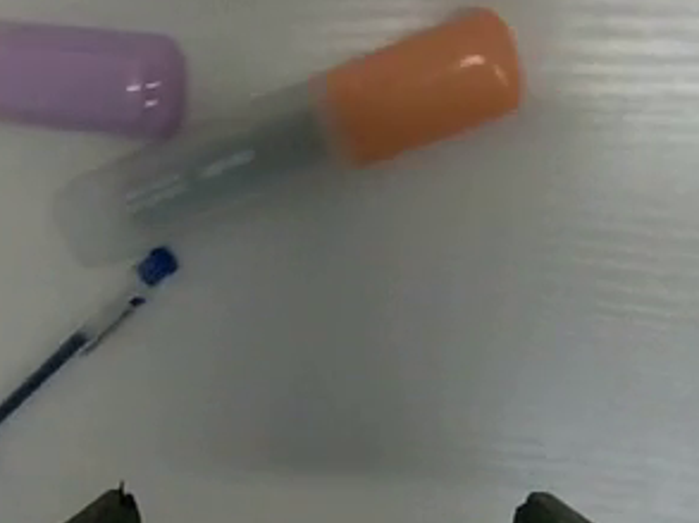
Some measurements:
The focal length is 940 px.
Is the surface at <96, 70> more than 500 millimeters from where the picture was taken?
Options: No | Yes
No

Could you estimate how far the surface at <311, 13> is from the camera?
Options: 151 millimeters | 228 millimeters | 100 millimeters
228 millimeters

What distance separates the surface at <287, 378> from the camera?
Options: 148 millimeters | 251 millimeters | 720 millimeters | 425 millimeters
251 millimeters

